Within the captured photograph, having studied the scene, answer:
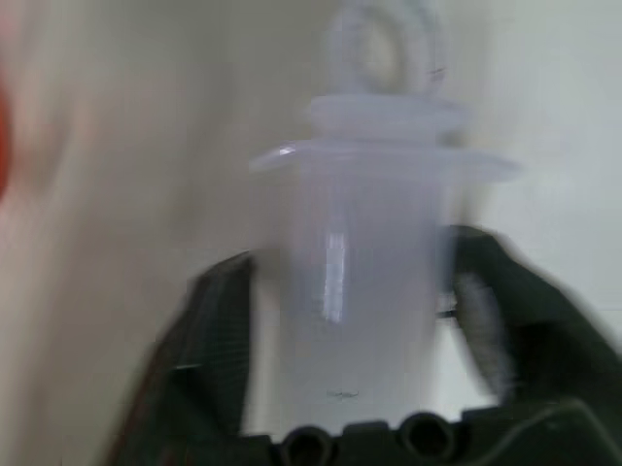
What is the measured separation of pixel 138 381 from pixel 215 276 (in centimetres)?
2.5

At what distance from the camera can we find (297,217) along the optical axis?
0.300 ft

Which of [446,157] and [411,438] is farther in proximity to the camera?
[446,157]

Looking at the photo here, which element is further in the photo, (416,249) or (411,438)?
(416,249)

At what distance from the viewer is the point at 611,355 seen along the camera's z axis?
0.060 meters

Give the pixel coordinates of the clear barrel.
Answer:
(373, 251)

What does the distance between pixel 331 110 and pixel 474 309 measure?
52 millimetres

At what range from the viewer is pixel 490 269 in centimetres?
7.6

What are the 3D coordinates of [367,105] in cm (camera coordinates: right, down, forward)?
(1.4, -2.9, 8.6)

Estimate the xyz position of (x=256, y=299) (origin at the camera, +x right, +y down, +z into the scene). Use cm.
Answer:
(-1.2, 1.6, 9.5)

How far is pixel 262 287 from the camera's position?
0.096 meters

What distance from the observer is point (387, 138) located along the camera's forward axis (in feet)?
0.282

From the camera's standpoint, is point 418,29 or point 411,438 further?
point 418,29

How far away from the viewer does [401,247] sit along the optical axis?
85 mm

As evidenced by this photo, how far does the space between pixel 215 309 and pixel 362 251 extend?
0.034 m

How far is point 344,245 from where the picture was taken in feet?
0.283

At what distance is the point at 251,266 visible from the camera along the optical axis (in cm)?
8.8

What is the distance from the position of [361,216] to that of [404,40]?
40 millimetres
